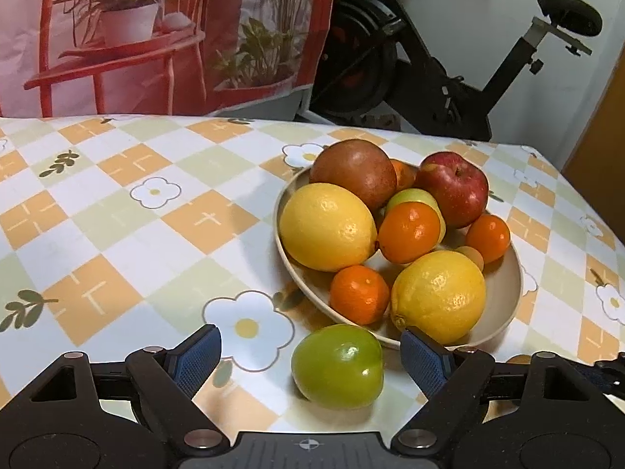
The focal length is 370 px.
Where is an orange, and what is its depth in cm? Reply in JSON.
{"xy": [359, 297], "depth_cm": 20.7}
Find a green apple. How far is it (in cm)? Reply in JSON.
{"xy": [337, 363], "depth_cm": 16.3}
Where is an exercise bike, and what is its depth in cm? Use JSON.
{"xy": [361, 71], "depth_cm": 119.9}
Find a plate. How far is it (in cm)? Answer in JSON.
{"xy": [502, 275], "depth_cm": 26.1}
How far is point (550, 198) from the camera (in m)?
0.404
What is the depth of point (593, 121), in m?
0.588
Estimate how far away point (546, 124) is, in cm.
110.7
